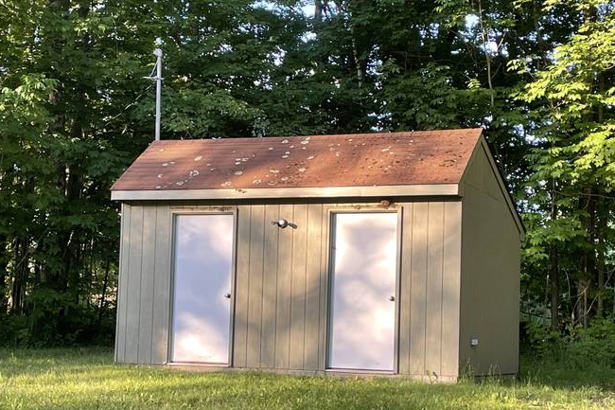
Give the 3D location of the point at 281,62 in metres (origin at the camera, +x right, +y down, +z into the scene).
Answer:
(-0.60, -3.29, 19.00)

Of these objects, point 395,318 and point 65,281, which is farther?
point 65,281

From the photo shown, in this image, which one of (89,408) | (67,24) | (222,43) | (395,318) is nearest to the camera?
(89,408)

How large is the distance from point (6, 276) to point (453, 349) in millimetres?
10615

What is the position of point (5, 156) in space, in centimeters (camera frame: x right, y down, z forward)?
(-538, -86, 1460)

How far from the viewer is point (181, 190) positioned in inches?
401

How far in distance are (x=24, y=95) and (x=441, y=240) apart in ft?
24.9

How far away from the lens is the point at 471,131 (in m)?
10.3

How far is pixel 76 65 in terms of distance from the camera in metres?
15.8

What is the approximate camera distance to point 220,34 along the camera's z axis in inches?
693

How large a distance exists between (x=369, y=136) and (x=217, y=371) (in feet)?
11.8

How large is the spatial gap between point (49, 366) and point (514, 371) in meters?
6.31

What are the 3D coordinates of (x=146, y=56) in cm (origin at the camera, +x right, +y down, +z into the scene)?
(-336, -309, 1713)

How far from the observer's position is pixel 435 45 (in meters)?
18.0

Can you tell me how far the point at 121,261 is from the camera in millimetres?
10646

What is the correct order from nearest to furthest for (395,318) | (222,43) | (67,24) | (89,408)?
(89,408), (395,318), (67,24), (222,43)

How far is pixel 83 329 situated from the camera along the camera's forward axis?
648 inches

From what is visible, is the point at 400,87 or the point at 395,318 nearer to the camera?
the point at 395,318

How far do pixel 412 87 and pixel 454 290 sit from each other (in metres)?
8.49

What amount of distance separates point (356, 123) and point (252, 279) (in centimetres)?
880

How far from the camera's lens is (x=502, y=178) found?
11290 millimetres

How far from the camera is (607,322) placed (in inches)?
559
